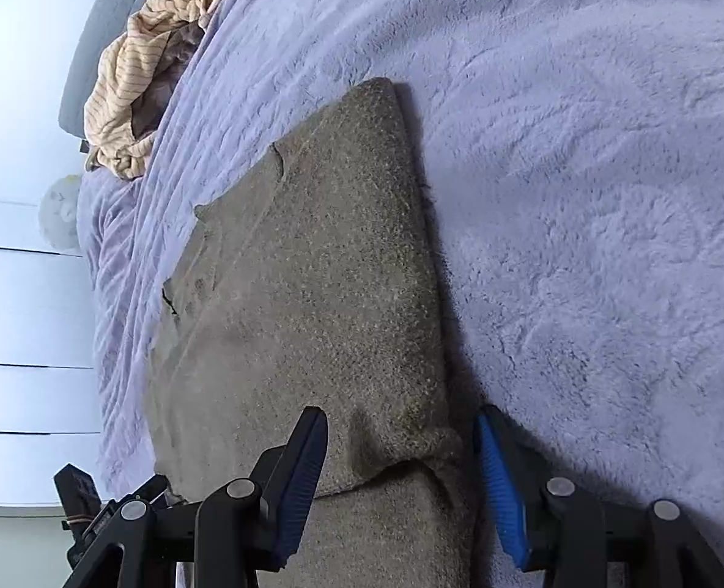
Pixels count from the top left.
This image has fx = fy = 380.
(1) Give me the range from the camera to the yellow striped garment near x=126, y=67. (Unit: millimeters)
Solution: The range from the camera to the yellow striped garment near x=126, y=67 is 624 millimeters.
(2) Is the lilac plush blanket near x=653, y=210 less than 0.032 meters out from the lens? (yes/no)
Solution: no
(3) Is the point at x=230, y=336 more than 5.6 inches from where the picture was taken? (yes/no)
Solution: yes
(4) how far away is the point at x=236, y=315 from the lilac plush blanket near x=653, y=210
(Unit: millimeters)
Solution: The lilac plush blanket near x=653, y=210 and the point at x=236, y=315 are 196 millimeters apart.
